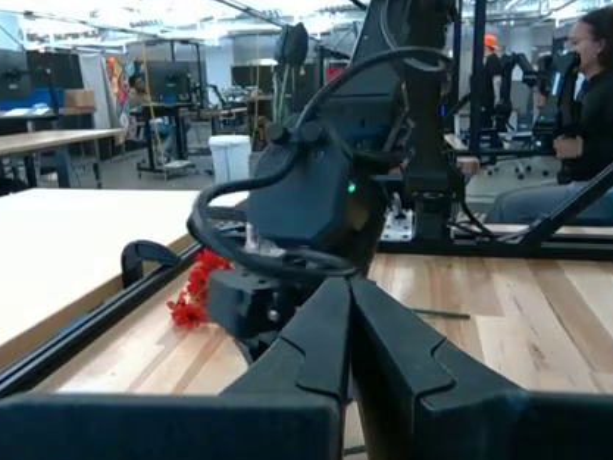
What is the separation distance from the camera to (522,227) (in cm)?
77.2

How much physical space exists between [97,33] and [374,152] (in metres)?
5.758

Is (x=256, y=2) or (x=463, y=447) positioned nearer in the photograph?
(x=463, y=447)

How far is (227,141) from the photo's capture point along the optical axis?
196.65 inches

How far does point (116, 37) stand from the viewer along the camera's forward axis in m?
5.200

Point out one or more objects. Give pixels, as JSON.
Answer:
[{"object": "person", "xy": [600, 84]}]

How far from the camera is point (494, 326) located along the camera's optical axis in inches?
20.33

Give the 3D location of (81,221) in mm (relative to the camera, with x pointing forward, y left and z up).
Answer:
(1036, 490, 20)

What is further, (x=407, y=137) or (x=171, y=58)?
(x=171, y=58)

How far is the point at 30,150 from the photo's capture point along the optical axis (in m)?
2.665

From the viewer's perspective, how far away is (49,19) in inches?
194.46

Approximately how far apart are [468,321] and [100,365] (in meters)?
0.389

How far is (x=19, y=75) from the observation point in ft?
11.811

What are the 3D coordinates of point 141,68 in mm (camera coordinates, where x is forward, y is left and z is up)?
(5186, 1809, 1778)

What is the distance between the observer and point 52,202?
4.028ft

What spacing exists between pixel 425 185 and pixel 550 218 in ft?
0.624

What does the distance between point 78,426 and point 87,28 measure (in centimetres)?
602.0

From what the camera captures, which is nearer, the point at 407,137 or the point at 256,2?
the point at 407,137
